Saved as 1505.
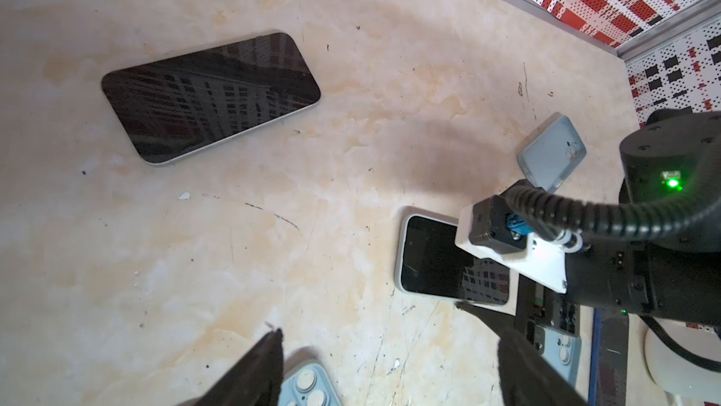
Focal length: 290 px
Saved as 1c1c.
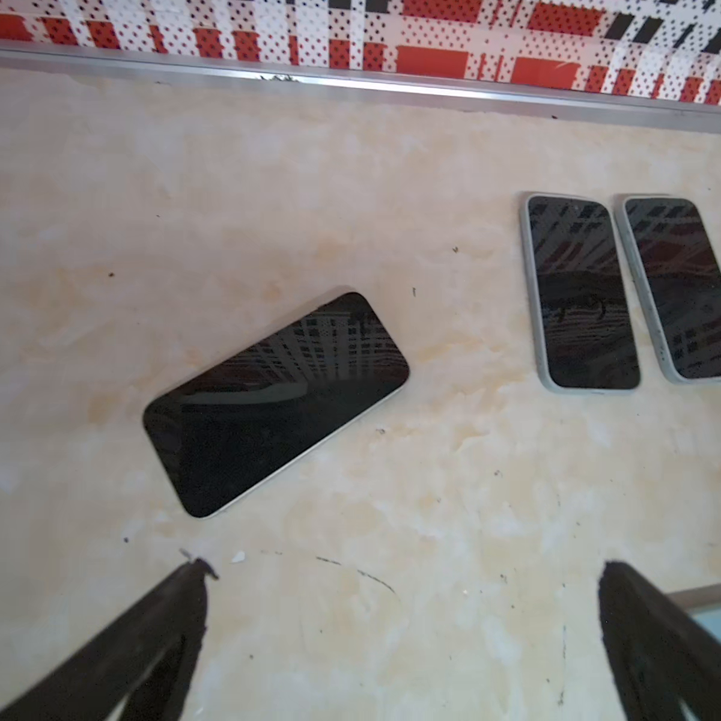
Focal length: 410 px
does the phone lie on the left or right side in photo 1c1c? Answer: right
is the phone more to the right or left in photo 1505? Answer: left
